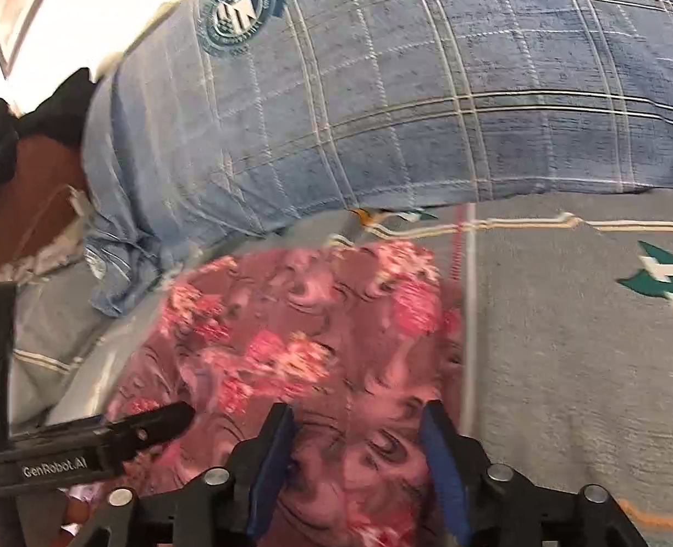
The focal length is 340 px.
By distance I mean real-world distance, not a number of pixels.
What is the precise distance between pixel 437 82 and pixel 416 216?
0.476 feet

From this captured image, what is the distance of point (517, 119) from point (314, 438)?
0.322m

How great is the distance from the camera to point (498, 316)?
0.536ft

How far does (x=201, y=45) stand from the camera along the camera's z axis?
394 mm

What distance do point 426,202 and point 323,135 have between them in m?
0.141

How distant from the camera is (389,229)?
306 millimetres

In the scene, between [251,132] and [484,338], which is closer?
[484,338]

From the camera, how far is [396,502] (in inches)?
3.29

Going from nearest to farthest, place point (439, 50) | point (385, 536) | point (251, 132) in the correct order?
point (385, 536) < point (439, 50) < point (251, 132)

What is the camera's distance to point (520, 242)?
0.210 meters

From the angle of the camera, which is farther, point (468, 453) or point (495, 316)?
point (495, 316)

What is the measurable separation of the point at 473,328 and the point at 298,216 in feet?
1.003

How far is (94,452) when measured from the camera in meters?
0.104

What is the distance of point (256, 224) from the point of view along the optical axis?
462 mm

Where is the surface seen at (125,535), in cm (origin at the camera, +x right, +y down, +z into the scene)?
(-4.7, 5.3, 4.5)

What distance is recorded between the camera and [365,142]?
0.353 m

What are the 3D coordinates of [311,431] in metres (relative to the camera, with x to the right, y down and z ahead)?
(-0.010, 0.059, 0.117)

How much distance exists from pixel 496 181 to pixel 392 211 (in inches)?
4.47

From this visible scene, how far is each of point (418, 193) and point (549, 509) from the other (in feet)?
1.070

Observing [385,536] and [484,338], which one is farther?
[484,338]

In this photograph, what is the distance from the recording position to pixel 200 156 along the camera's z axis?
457 millimetres

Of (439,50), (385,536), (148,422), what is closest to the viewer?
(385,536)

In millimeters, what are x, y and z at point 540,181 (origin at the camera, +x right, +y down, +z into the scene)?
(195, -96, 278)
